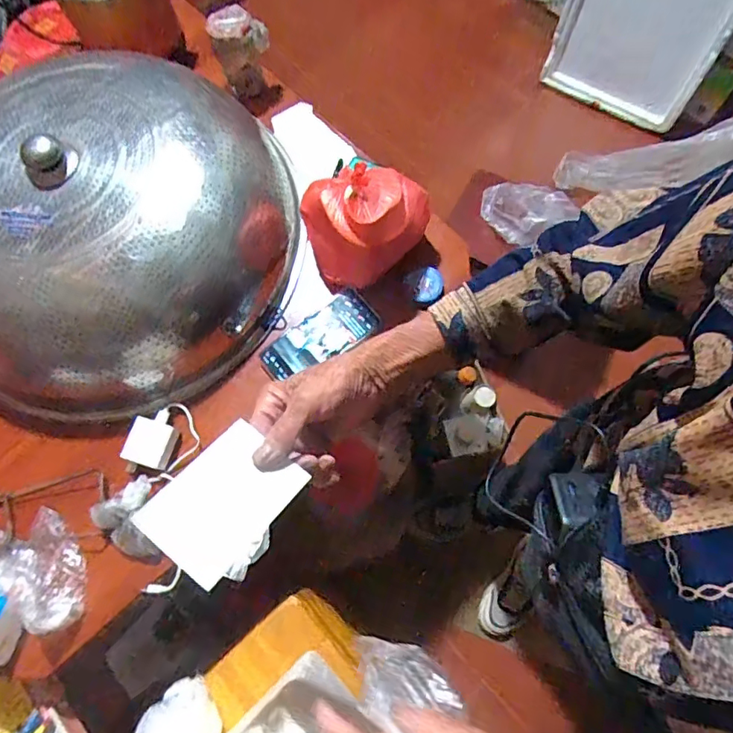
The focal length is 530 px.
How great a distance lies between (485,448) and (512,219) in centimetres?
48.4

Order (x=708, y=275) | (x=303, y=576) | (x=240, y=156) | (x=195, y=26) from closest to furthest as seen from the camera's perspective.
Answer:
(x=708, y=275) < (x=240, y=156) < (x=195, y=26) < (x=303, y=576)

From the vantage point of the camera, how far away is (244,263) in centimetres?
73.3

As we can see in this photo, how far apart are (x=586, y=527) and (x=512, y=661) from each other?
3.408 ft

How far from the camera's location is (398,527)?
1258 millimetres

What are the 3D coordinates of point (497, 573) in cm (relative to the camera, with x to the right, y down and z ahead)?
(31.0, 49.0, 125.4)

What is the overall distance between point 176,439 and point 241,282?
22.8cm

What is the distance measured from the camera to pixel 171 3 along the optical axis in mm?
902

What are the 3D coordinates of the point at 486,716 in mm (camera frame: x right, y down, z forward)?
(267, 782, 1182)

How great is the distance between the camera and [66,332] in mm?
651

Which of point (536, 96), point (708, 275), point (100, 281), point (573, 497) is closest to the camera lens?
point (708, 275)

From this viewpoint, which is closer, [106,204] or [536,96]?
[106,204]

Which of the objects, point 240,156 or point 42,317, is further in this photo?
point 240,156

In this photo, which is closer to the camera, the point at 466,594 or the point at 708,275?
the point at 708,275

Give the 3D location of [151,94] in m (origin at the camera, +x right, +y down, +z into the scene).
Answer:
(-0.290, -0.367, 0.714)

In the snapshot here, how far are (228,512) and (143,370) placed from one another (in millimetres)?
392

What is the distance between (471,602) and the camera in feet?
4.127

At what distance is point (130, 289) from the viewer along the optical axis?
25.34 inches

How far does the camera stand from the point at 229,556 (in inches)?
13.66

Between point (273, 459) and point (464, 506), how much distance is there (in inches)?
37.65

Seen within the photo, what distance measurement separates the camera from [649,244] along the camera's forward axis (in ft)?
1.019

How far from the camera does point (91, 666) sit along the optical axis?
1063 millimetres

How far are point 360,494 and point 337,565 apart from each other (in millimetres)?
176
